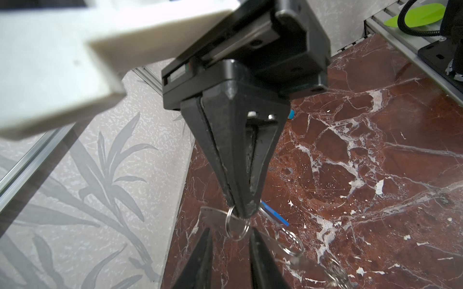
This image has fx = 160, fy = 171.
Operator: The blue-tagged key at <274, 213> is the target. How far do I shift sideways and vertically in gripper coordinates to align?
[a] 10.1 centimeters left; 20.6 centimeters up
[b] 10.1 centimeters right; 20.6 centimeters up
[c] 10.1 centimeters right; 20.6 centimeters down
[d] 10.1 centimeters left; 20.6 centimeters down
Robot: [c]
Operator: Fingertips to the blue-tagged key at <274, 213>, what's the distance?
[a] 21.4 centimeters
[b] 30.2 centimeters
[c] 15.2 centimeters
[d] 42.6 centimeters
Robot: [b]
